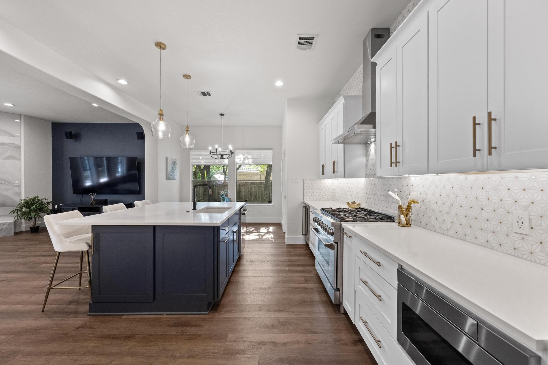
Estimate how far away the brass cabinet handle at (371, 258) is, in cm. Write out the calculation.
Edge pixels: (359, 250), (380, 265)
Real size: about 18.8 cm
Size in the image = sqrt((380 - 359)^2 + (265 - 250)^2) = 26 px
Focal length: about 210 px
Distance = focal length * real size / size in the image = 210 * 18.8 / 26 = 151.8 cm
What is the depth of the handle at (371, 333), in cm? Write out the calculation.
Edge pixels: (360, 316), (381, 347)
Real size: about 26.7 cm
Size in the image = sqrt((381 - 360)^2 + (347 - 316)^2) = 37 px
Distance = focal length * real size / size in the image = 210 * 26.7 / 37 = 151.5 cm
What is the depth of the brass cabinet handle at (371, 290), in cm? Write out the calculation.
Edge pixels: (360, 277), (381, 299)
Real size: about 21.8 cm
Size in the image = sqrt((381 - 360)^2 + (299 - 277)^2) = 30 px
Distance = focal length * real size / size in the image = 210 * 21.8 / 30 = 152.6 cm
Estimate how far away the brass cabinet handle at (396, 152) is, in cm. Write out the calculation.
Edge pixels: (397, 141), (396, 166)
Real size: about 20.1 cm
Size in the image = sqrt((397 - 396)^2 + (166 - 141)^2) = 25 px
Distance = focal length * real size / size in the image = 210 * 20.1 / 25 = 168.8 cm
